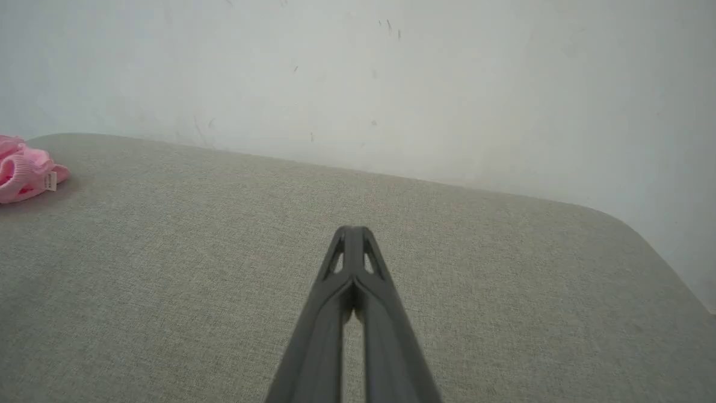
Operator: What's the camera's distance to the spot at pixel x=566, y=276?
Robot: The spot at pixel x=566, y=276 sits about 0.319 m away.
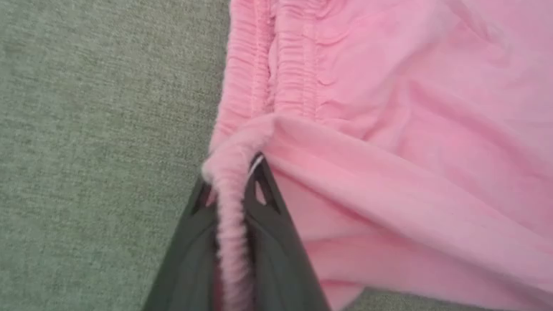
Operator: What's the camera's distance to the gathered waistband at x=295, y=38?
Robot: The gathered waistband at x=295, y=38 sits about 0.139 m away.
